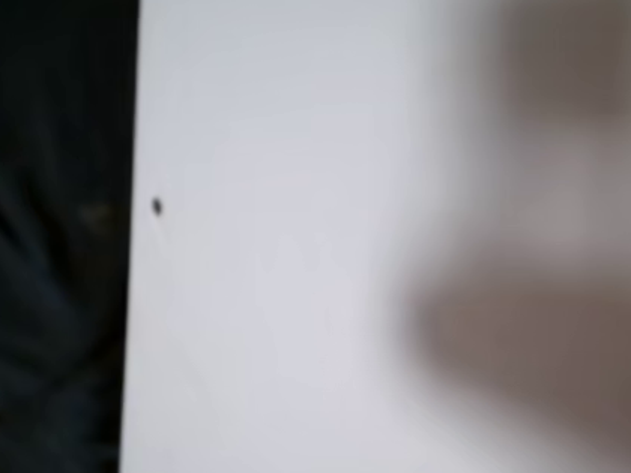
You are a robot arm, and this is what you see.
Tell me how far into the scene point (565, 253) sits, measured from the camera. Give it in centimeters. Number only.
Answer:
13.2
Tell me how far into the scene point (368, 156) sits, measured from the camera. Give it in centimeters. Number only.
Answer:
16.0
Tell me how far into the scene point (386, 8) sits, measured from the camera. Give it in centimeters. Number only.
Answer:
14.7
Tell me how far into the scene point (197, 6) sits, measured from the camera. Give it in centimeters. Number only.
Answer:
18.8
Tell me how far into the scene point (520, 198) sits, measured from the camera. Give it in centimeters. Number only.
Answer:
13.6
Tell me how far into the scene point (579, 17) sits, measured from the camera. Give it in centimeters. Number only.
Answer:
12.1
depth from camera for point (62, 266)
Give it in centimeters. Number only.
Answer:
34.9
